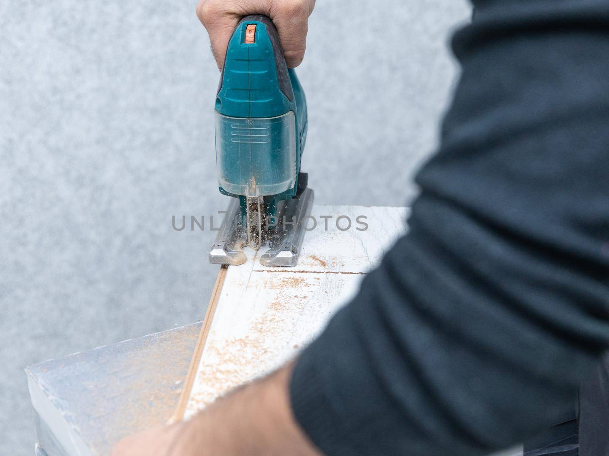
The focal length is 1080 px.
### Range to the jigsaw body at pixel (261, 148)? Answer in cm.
86.5 centimeters

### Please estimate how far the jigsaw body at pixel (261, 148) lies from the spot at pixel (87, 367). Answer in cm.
21.9 centimeters

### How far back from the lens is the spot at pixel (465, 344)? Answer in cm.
49.2 centimeters

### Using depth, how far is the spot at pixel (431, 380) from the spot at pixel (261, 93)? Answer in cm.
40.6 centimeters

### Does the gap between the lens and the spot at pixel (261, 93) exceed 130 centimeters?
no

